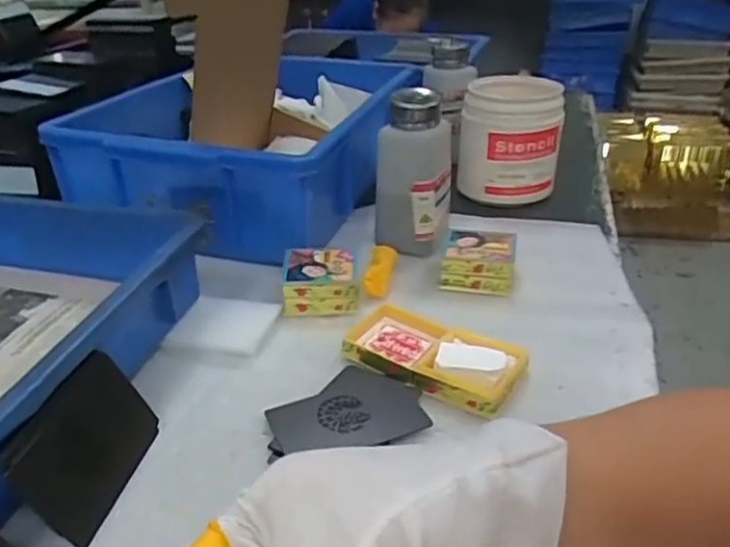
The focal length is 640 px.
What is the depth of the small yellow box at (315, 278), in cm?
48.1
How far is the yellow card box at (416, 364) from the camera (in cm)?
41.3
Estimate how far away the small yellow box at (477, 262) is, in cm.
50.4
